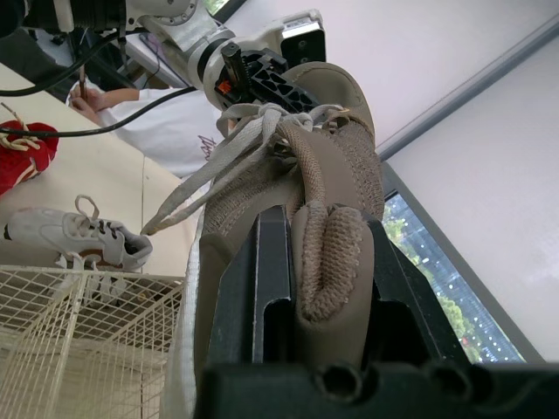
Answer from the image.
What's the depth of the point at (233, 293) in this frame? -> 6 centimetres.
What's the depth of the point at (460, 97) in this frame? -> 96 centimetres.
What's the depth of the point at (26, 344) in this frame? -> 31 centimetres.
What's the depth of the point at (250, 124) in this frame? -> 13 centimetres.
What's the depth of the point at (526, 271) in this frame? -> 80 centimetres.
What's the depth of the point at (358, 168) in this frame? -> 13 centimetres.
